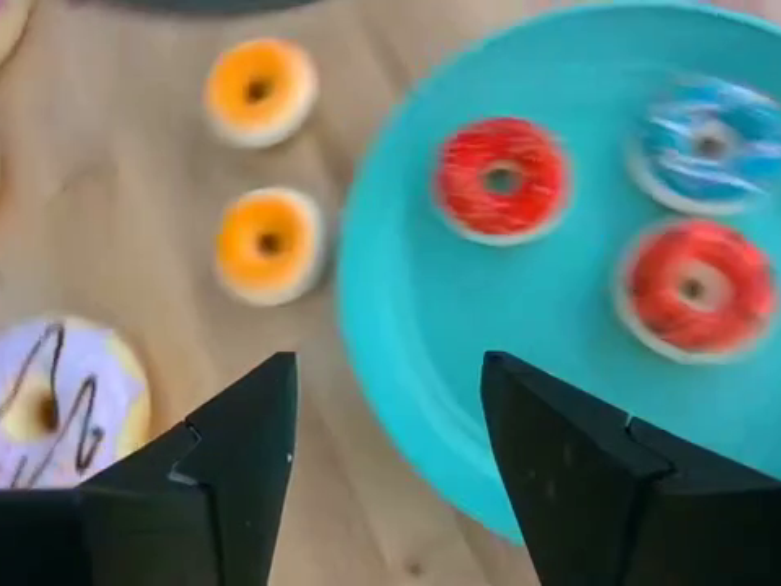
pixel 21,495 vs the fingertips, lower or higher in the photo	lower
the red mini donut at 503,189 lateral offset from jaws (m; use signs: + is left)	-0.046
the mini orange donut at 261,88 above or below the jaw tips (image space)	above
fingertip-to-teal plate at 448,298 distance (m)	0.108
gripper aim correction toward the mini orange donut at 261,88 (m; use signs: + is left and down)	(0.049, -0.057)
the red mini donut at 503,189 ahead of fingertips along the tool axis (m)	0.102
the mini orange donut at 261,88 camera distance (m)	0.225
